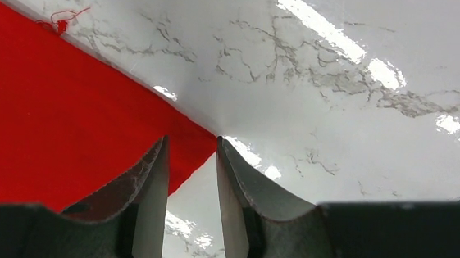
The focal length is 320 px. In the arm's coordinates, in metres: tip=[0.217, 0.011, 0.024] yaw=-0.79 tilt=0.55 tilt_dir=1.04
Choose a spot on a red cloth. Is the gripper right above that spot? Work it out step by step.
Red cloth: at (39, 123)
Going straight down, the gripper lands at: (196, 133)
Offset right in the picture ≈ -0.085 m
Offset up in the picture ≈ 0.001 m
Picture right, in the arm's axes = (cos(yaw), sin(yaw)) = (cos(-0.79), sin(-0.79)) = (0.704, -0.710)
Picture up, in the arm's axes = (-sin(yaw), cos(yaw)) = (0.710, 0.704)
Move = offset right × picture right + offset up × picture up = -0.085 × (0.704, -0.710) + 0.001 × (0.710, 0.704) = (-0.059, 0.061) m
Goal = tip + move = (0.217, 0.011) + (-0.059, 0.061) = (0.158, 0.072) m
Distance to move = √((-0.059)² + 0.061²) = 0.085 m
Lined up (within 0.02 m)? 0.085 ≥ 0.02, so no
